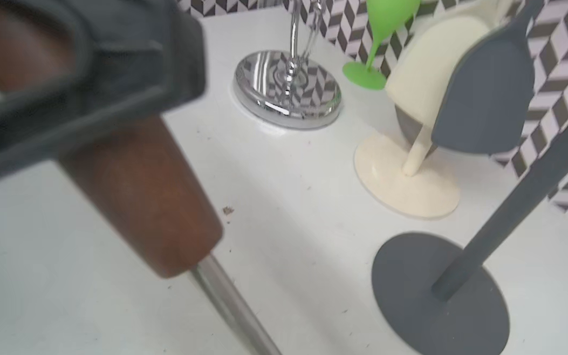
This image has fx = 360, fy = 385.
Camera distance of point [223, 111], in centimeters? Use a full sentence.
In camera coordinates, point [223, 111] has a depth of 48.6 centimeters.
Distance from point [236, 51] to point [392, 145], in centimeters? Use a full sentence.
Point [392, 145] and point [236, 51] are 28.4 centimeters apart.
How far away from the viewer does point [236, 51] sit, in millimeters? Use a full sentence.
In camera coordinates, point [236, 51] has a depth of 611 millimeters.
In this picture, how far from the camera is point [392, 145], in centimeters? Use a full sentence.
From the viewpoint of this photo, point [392, 145] is 52.0 centimeters away.
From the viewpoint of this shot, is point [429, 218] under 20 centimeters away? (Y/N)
N
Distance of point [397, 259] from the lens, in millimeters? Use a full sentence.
The estimated depth of point [397, 259] from the camera is 373 millimeters.
